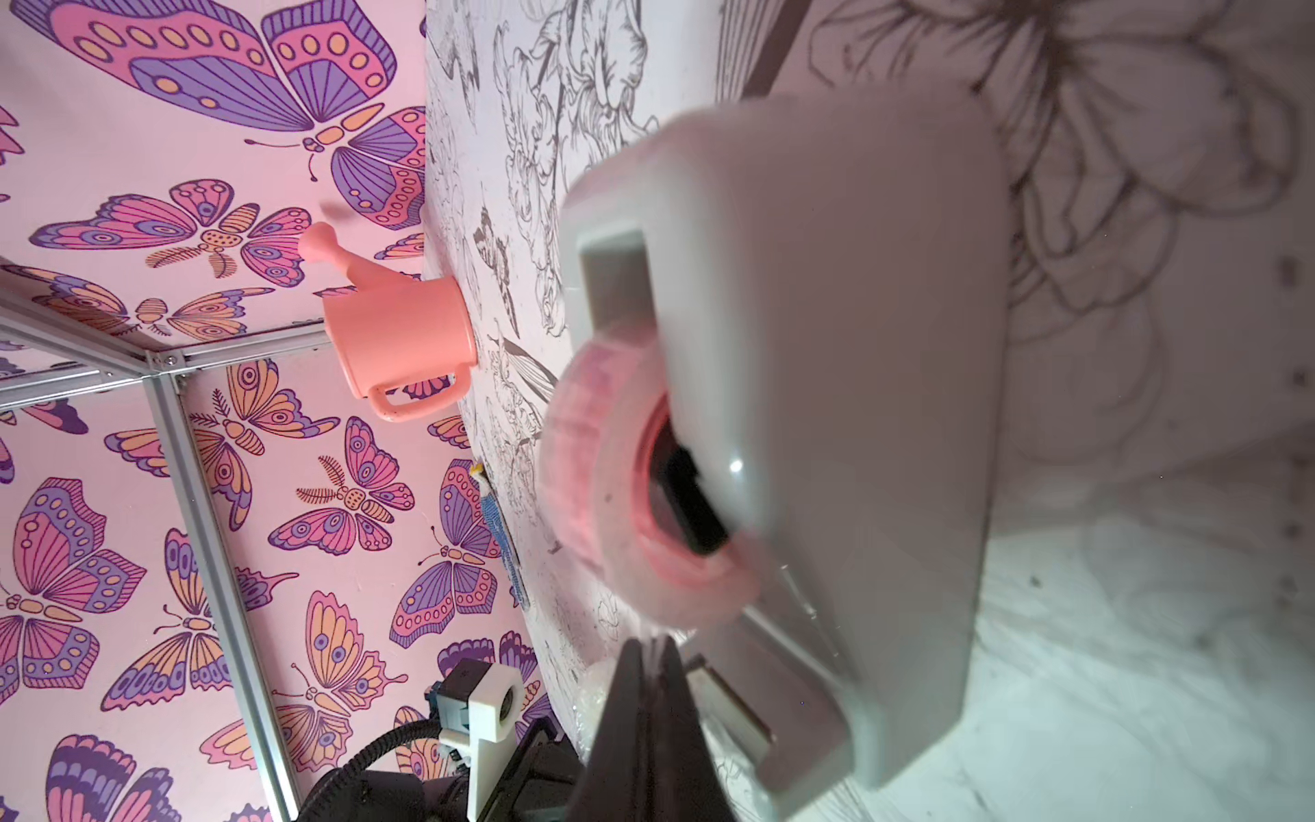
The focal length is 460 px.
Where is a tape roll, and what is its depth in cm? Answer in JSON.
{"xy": [609, 415], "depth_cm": 6.3}
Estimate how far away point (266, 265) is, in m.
0.556
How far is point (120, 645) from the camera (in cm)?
64.5
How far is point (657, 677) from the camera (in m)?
0.081
